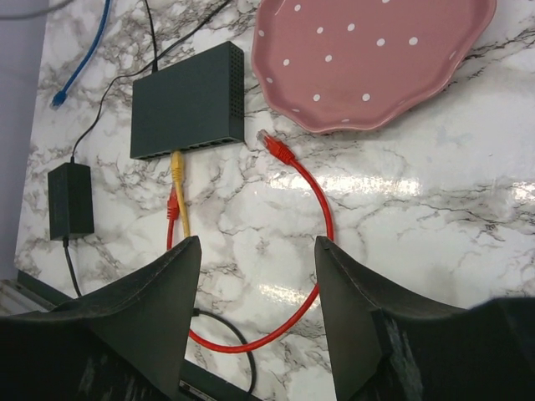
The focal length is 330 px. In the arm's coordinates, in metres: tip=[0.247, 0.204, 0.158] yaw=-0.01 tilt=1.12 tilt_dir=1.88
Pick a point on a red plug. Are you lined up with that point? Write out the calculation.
Red plug: pixel (273, 145)
Spot straight below the gripper: (358, 248)
Offset right in the image: about -0.069 m
Offset up in the image: about 0.095 m
Image right, in the arm's axes = (cos(yaw), sin(yaw)) = (cos(-0.01), sin(-0.01)) = (1.000, -0.010)
Image up, in the arm's axes = (-sin(yaw), cos(yaw)) = (0.010, 1.000)
Move = offset right * image right + offset up * image up = -0.069 * (1.000, -0.010) + 0.095 * (0.010, 1.000) = (-0.068, 0.096) m
New position = tip + move = (0.247, 0.204) + (-0.068, 0.096) = (0.179, 0.300) m
Distance to move = sqrt((-0.068)^2 + 0.096^2) = 0.118 m
Lined up (within 0.02 m)? 0.118 >= 0.02, so no
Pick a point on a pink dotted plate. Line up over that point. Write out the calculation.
Pink dotted plate: pixel (340, 64)
Spot straight below the gripper: (358, 248)
Offset right in the image: about -0.001 m
Offset up in the image: about 0.154 m
Image right, in the arm's axes = (cos(yaw), sin(yaw)) = (cos(-0.01), sin(-0.01)) = (1.000, -0.010)
Image up, in the arm's axes = (-sin(yaw), cos(yaw)) = (0.010, 1.000)
Move = offset right * image right + offset up * image up = -0.001 * (1.000, -0.010) + 0.154 * (0.010, 1.000) = (0.001, 0.154) m
New position = tip + move = (0.247, 0.204) + (0.001, 0.154) = (0.248, 0.358) m
Distance to move = sqrt(0.001^2 + 0.154^2) = 0.154 m
Lined up before moving (within 0.02 m)? 0.154 >= 0.02, so no
